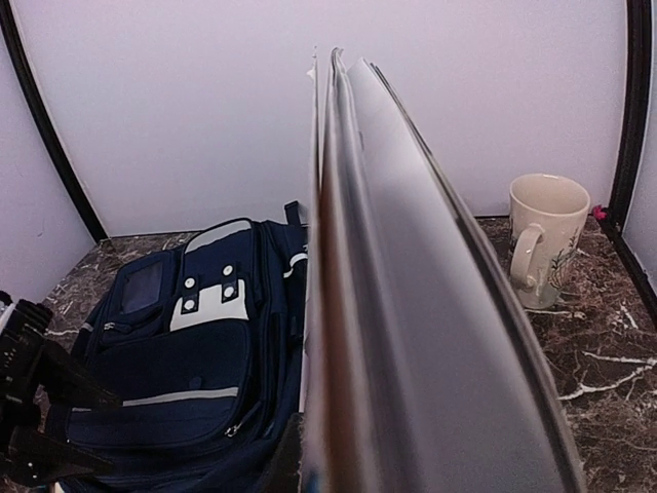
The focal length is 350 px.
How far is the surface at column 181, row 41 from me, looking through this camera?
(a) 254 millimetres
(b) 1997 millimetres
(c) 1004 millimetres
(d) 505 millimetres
d
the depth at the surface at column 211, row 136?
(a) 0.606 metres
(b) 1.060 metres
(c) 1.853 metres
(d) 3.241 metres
a
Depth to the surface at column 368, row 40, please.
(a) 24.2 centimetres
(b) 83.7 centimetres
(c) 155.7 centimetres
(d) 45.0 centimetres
d
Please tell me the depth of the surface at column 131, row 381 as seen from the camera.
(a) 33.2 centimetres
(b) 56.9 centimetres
a
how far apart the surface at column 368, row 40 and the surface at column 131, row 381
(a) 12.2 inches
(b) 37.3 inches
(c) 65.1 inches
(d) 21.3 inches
d
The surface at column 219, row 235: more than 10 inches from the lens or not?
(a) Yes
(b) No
a
